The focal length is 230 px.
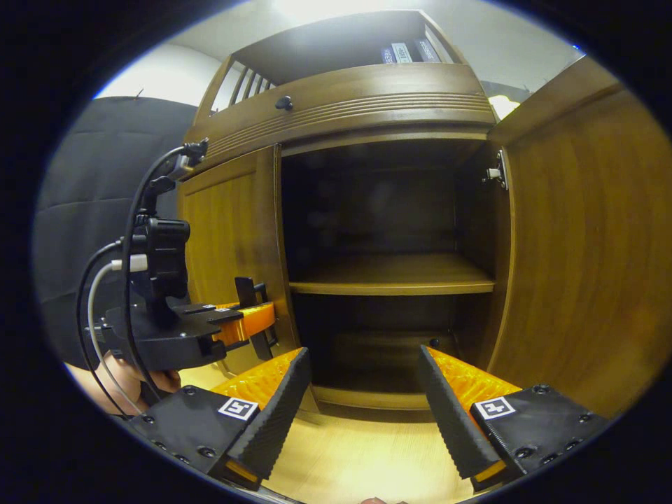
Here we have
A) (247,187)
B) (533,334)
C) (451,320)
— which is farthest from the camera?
(451,320)

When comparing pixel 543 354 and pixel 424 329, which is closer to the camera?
pixel 543 354

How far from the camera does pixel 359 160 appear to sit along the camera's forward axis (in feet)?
1.305

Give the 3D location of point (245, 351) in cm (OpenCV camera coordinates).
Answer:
(-18.5, 21.7, 38.1)

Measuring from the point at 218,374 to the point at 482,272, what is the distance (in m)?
0.802

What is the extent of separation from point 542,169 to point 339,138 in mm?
243

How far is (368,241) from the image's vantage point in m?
0.623

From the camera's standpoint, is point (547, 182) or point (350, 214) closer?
point (547, 182)

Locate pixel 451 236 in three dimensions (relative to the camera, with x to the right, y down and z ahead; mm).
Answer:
(308, -50, 549)

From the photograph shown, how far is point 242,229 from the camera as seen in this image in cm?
31.3

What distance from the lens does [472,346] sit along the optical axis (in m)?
0.335

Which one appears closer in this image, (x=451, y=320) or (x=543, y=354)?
(x=543, y=354)

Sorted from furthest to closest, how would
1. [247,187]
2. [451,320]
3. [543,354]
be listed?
[451,320] > [247,187] > [543,354]

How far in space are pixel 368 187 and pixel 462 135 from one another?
0.384 metres

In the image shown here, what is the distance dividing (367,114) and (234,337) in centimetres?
33.5

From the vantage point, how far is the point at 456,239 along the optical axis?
1.769ft

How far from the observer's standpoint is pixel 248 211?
305 millimetres

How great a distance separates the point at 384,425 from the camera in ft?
1.177

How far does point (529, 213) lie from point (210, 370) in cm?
91.2

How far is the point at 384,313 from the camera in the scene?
0.647 meters

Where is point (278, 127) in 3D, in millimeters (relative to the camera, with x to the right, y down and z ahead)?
(-92, -207, 281)

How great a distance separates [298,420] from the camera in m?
0.394

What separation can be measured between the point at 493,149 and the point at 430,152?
0.423ft
